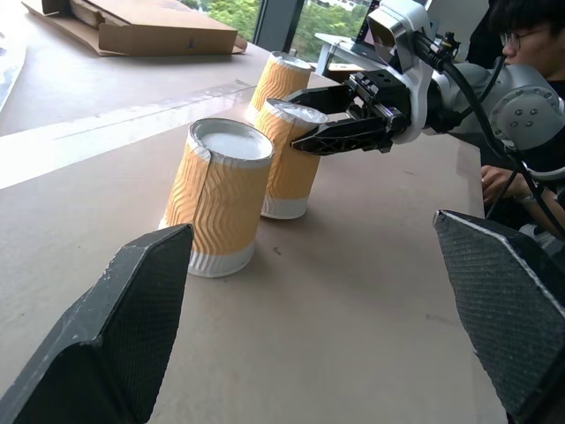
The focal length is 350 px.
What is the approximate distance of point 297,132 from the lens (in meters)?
0.264

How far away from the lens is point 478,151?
69.4cm

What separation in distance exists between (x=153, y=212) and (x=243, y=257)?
0.077 meters

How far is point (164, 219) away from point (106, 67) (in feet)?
1.001

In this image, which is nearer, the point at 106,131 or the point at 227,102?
the point at 106,131

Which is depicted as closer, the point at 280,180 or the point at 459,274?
the point at 459,274

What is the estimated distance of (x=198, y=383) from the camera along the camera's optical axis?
17.1cm

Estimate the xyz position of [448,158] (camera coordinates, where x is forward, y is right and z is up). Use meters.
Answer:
(0.578, 0.274, 0.091)

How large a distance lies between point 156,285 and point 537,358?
0.075 m

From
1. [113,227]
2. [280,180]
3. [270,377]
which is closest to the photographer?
[270,377]

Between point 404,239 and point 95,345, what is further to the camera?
point 404,239

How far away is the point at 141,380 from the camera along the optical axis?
68 millimetres

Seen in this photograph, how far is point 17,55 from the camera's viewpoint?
363 mm

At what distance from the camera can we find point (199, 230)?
217 mm

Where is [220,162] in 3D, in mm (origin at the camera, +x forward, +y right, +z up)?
(197, -35, 29)

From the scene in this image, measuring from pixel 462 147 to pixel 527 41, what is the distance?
0.386 metres

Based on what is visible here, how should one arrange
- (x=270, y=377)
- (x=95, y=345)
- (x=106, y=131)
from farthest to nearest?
(x=106, y=131)
(x=270, y=377)
(x=95, y=345)

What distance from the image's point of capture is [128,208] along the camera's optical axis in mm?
253

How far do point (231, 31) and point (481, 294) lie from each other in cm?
66.5

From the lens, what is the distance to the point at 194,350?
18.5 centimetres

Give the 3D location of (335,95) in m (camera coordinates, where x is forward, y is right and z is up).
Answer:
(0.324, 0.048, 0.109)

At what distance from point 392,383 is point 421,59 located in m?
0.232

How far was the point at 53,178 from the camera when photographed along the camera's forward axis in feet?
0.827
